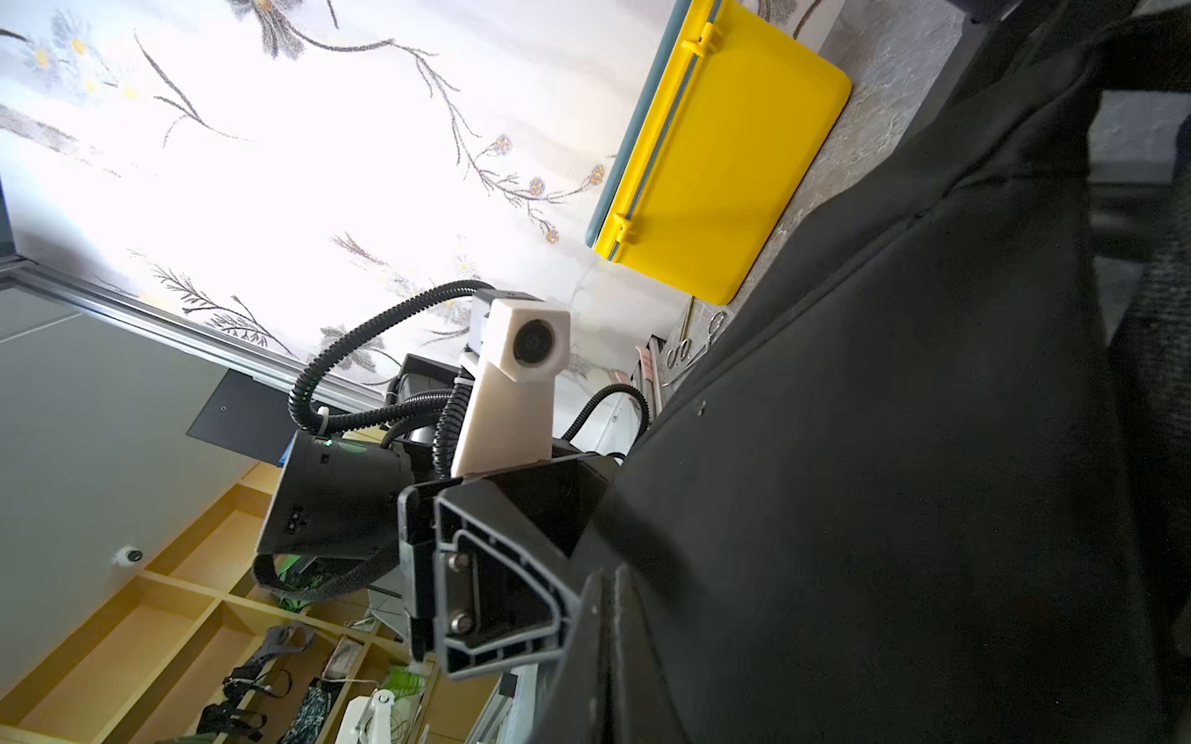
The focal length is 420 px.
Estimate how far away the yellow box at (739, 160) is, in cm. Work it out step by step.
Real size ≈ 14.3 cm
Endpoints: (645, 118), (796, 186)
Apparent size = √((796 − 645)² + (186 − 118)²) = 166 px
Depth = focal length × real size / apparent size = 420 × 14.3 / 166 = 36.2 cm
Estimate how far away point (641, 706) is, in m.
0.06
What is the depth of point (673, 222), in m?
0.39
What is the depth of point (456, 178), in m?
0.58
